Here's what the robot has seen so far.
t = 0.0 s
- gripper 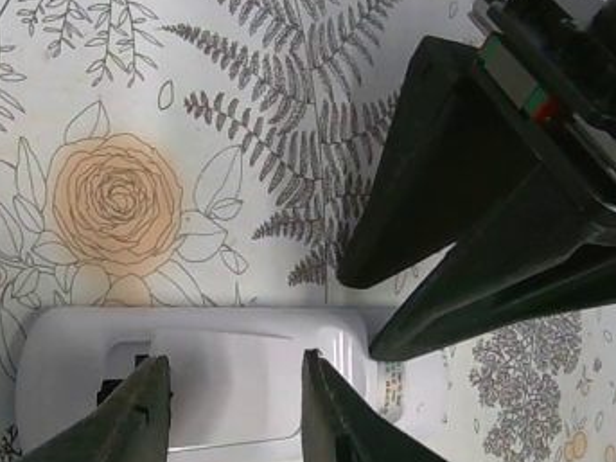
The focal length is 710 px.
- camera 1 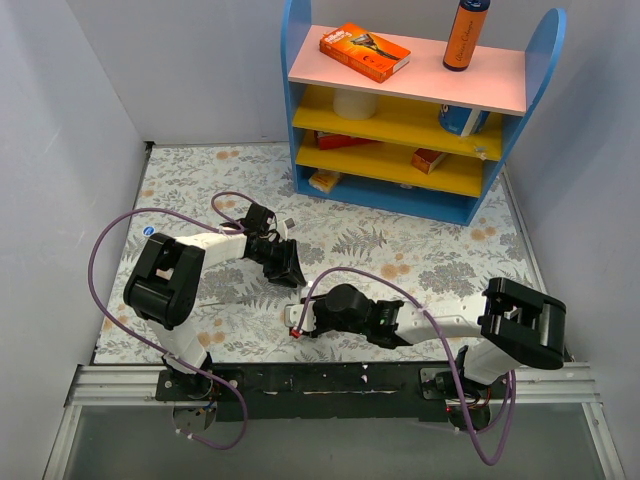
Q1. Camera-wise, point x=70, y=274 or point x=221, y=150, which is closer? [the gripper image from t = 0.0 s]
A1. point x=70, y=274

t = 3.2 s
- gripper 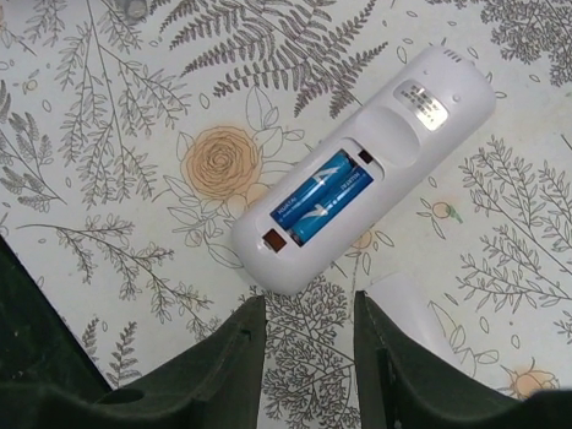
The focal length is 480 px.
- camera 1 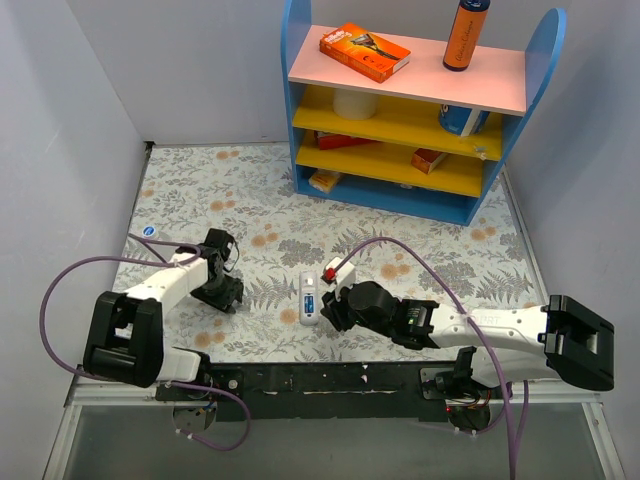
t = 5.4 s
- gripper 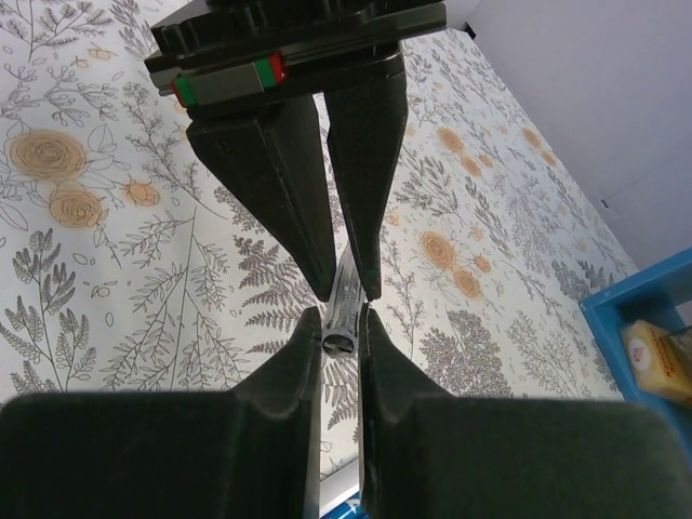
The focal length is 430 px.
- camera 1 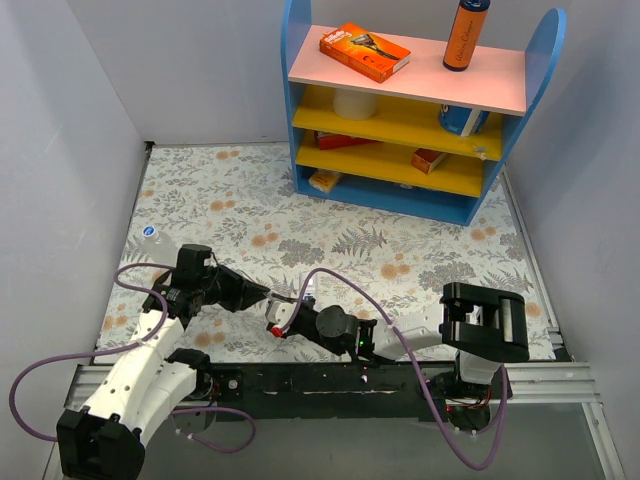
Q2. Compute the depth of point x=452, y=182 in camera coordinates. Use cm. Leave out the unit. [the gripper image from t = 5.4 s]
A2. 46.1

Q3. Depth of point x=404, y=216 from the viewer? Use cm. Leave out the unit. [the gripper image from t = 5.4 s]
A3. 39.3

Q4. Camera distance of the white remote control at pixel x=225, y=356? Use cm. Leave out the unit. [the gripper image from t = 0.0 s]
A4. 19.4

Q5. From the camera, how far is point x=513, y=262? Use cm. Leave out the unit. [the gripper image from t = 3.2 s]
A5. 21.7

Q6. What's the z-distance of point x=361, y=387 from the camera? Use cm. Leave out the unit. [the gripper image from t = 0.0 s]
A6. 21.4

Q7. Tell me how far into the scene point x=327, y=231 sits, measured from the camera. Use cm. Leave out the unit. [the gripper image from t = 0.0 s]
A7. 23.8

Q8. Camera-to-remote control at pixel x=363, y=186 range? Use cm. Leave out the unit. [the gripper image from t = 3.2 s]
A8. 21.7

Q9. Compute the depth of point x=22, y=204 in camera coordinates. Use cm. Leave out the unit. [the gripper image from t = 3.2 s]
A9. 26.5

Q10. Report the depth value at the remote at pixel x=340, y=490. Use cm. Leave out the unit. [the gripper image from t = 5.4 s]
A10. 22.5

